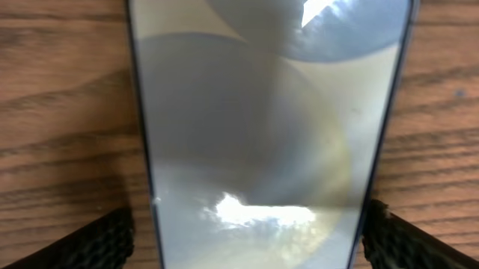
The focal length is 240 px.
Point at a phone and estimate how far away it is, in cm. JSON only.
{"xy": [266, 74], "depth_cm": 7.6}
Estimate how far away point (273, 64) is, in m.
0.075
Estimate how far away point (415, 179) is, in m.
0.091
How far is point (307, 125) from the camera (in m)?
0.081
